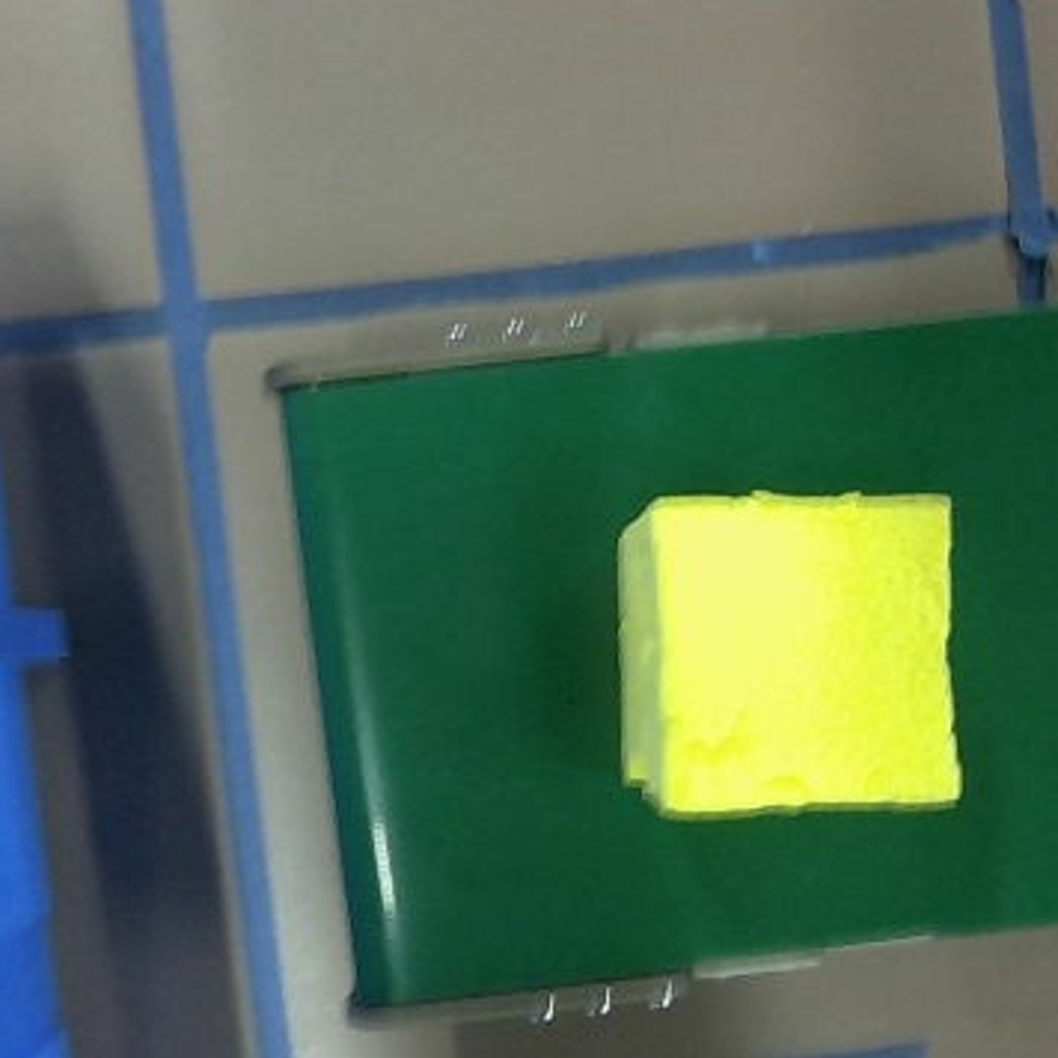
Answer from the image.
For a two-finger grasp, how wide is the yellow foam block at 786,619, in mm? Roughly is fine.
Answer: 71
